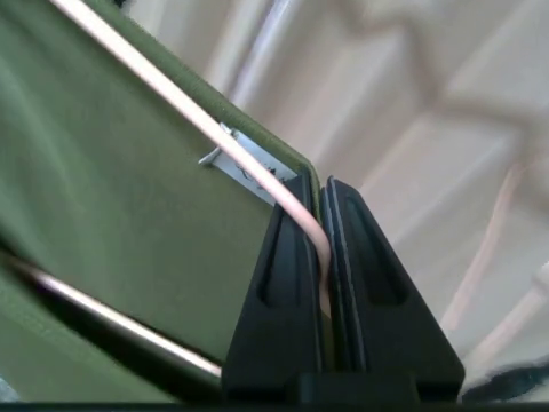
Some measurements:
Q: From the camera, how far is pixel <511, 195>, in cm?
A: From where the picture was taken, pixel <511, 195> is about 47.3 cm away.
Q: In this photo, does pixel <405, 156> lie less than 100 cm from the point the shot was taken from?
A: yes
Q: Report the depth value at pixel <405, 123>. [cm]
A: Relative to the camera, pixel <405, 123> sits at a depth of 49.8 cm.
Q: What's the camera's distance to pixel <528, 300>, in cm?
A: Pixel <528, 300> has a depth from the camera of 53.1 cm.
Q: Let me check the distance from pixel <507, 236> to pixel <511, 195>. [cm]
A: Measured point to point, pixel <507, 236> and pixel <511, 195> are 6.5 cm apart.
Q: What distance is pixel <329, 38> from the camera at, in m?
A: From the lens, pixel <329, 38> is about 0.496 m away.
